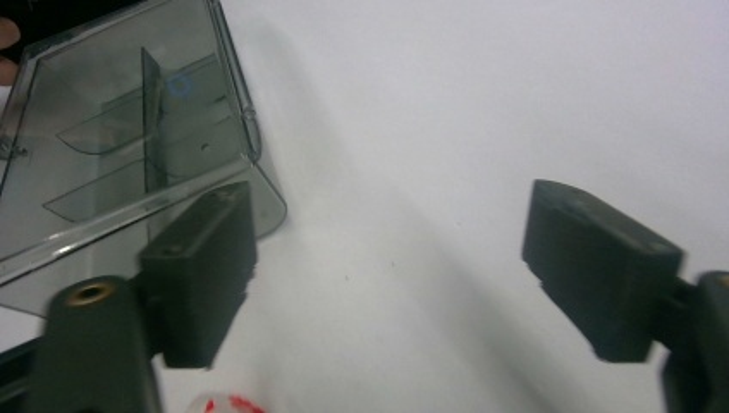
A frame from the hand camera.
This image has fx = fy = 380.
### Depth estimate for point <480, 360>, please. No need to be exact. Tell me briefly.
13 centimetres, roughly.

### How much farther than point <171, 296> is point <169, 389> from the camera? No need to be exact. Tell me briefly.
by 8 centimetres

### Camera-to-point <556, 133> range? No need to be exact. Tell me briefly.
Maybe 17 centimetres.

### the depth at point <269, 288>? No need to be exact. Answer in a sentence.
I'd estimate 16 centimetres.

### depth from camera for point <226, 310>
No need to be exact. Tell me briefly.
Roughly 8 centimetres.

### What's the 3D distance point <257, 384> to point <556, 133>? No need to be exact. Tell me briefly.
Just about 17 centimetres.

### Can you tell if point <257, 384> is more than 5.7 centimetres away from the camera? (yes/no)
yes

